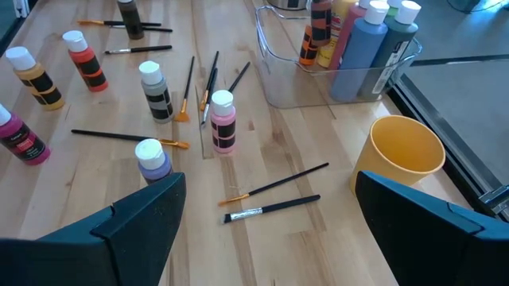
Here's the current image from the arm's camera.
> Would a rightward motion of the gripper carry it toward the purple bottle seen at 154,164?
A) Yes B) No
B
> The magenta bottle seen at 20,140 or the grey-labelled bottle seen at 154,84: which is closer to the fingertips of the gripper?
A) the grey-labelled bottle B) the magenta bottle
A
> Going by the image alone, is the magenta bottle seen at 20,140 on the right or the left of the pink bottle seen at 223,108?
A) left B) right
A
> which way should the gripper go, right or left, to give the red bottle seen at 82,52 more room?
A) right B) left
A
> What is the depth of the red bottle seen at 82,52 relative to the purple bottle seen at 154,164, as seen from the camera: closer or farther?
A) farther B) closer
A
